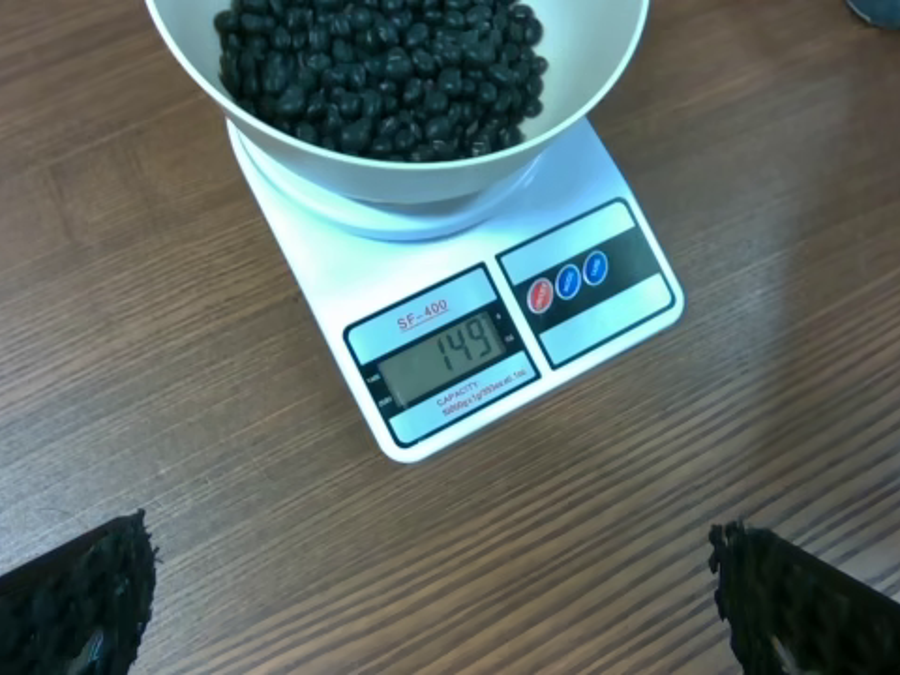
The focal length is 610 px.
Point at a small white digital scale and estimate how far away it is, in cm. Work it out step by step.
Pixel: (467, 317)
Endpoints: (307, 301), (606, 151)
Size in pixels = √((606 − 307)² + (301 − 151)²) = 335 px
Actual size ≈ 15.0 cm
Distance = focal length × actual size / size in pixels = 610 × 15.0 / 335 = 27.3 cm
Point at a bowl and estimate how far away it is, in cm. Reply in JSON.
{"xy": [591, 29], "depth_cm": 23.3}
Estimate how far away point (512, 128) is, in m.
0.247
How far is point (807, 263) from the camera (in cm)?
30.4
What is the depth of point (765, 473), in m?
0.278
